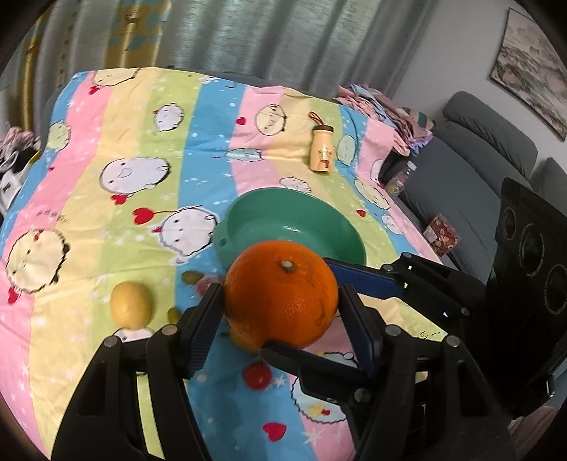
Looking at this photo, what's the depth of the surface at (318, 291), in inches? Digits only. 3.9
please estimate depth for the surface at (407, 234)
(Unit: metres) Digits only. 0.589
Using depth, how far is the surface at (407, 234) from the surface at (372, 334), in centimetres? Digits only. 62.2
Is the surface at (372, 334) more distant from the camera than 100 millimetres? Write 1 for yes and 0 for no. 0
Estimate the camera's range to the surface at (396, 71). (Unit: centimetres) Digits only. 100.9
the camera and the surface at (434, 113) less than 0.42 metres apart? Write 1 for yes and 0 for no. 0
